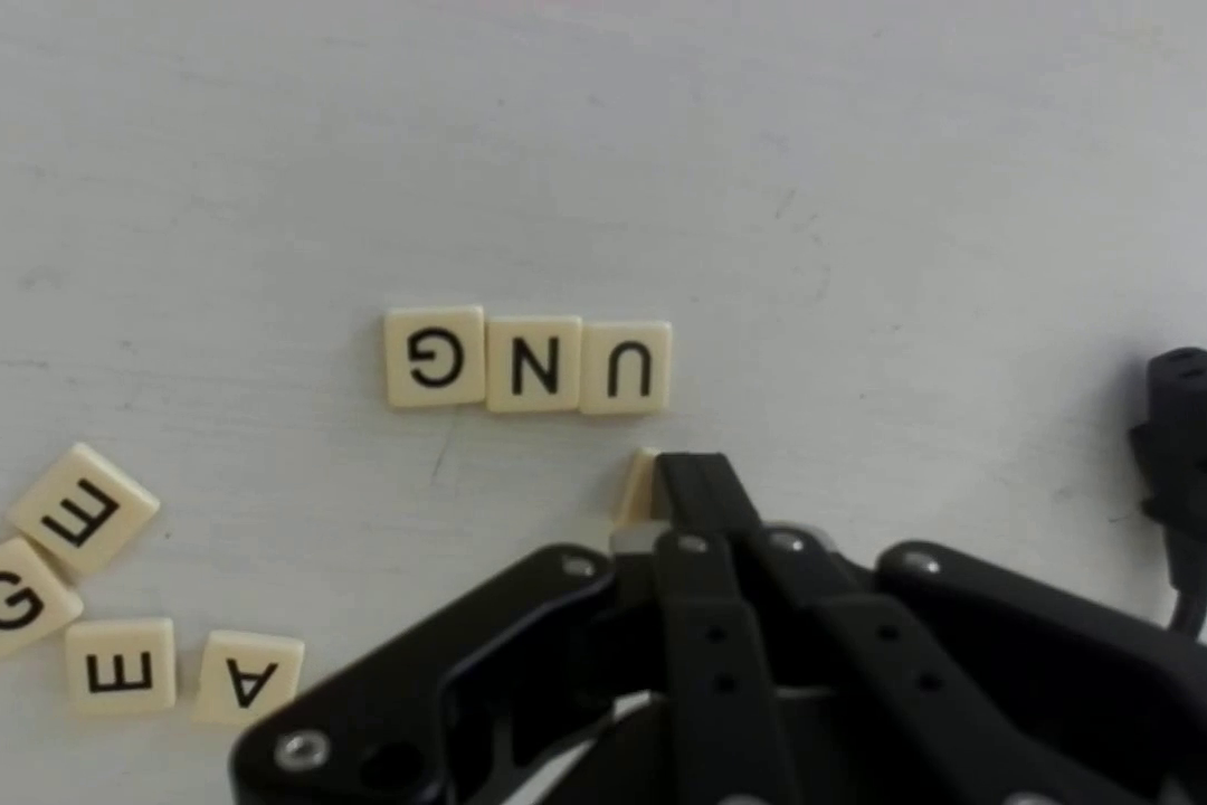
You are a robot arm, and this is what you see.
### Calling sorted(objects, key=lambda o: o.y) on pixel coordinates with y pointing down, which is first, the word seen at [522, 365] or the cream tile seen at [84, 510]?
The word.

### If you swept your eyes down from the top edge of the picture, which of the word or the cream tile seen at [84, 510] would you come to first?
The word.

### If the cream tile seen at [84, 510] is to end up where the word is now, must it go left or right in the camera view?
Right.

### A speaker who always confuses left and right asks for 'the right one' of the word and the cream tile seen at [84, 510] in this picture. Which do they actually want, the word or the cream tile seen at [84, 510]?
The cream tile.

